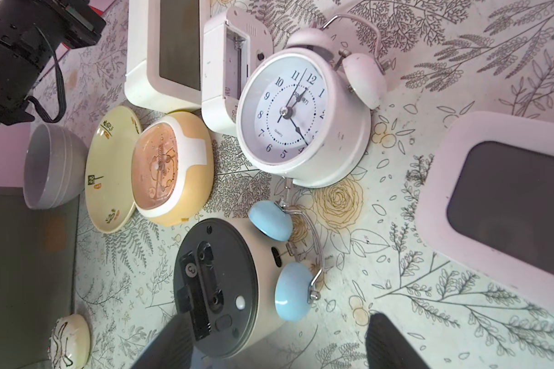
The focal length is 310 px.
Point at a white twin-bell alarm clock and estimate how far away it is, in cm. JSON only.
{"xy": [303, 122], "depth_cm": 18.8}
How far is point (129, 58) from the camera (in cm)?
28.4
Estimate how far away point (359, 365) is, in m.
0.20
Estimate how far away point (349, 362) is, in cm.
19.9
